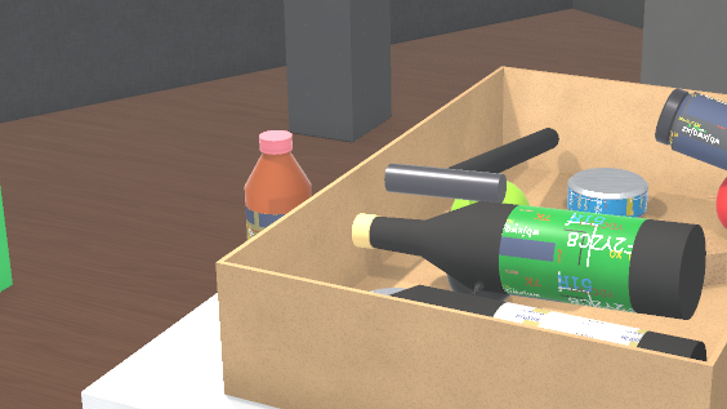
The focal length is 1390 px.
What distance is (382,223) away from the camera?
1.218 m

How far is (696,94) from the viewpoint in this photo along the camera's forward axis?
4.570ft

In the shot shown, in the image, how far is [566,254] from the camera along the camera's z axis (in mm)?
1109

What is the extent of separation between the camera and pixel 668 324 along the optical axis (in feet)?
4.113

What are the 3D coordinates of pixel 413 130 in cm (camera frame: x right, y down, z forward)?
(5.0, -7.4, 140.4)

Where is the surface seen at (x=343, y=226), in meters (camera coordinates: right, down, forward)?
(-0.019, 0.020, 1.298)

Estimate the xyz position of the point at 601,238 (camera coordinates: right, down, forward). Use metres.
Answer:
(0.188, 0.027, 1.101)

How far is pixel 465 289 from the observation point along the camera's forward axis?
4.146ft

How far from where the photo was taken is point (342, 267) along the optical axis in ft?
4.297

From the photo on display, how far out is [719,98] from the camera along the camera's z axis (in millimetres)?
1493

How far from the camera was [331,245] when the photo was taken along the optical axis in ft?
4.211

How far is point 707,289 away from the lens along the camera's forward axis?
1318mm
